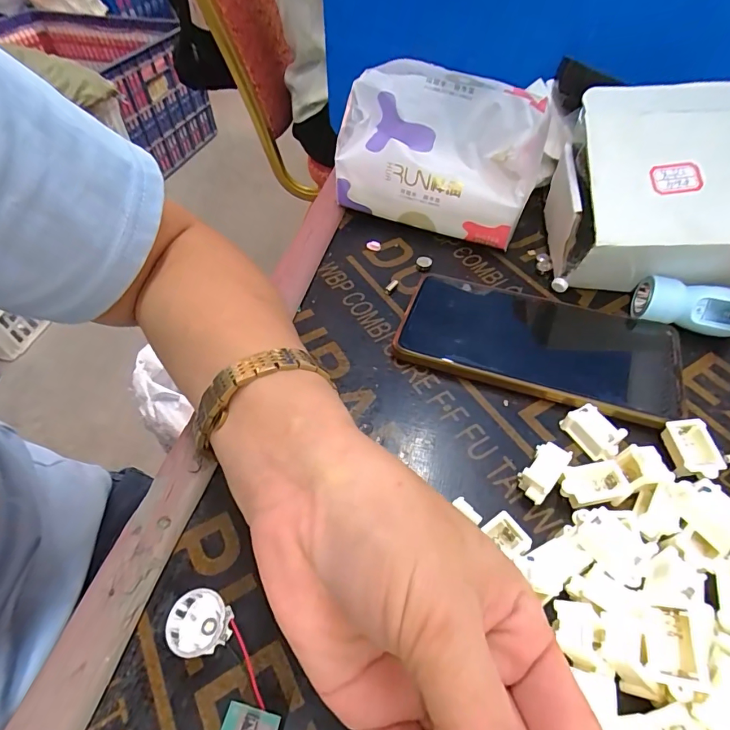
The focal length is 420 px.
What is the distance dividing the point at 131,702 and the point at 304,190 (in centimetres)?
103.3

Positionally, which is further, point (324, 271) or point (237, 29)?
point (237, 29)

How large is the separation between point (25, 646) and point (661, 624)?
0.37 metres

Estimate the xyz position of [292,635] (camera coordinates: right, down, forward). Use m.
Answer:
(-0.022, 0.082, 0.129)

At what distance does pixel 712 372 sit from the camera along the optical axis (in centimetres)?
25.9

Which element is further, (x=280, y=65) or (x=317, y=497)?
(x=280, y=65)

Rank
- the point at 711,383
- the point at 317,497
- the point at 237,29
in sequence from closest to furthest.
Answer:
the point at 317,497 → the point at 711,383 → the point at 237,29

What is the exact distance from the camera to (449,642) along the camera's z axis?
0.10m

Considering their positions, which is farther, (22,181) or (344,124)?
(344,124)

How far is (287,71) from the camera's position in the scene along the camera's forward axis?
0.95 meters

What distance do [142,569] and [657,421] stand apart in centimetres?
26.3

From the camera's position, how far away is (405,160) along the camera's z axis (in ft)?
1.01

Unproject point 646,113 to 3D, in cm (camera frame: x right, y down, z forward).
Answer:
(17.3, -15.4, 26.0)

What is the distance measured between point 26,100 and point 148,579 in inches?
8.25

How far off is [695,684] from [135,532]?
22.7cm

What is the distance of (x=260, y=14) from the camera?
94.4 cm

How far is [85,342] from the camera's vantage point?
1.07 m

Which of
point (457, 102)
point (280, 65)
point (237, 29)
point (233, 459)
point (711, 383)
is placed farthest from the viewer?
point (280, 65)

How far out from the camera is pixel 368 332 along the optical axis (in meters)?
0.28

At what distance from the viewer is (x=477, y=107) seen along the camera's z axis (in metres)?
0.29

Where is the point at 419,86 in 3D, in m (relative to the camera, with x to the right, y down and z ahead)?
(0.039, -0.198, 0.302)

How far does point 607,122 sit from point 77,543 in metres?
0.49

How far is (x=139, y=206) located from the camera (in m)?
0.22
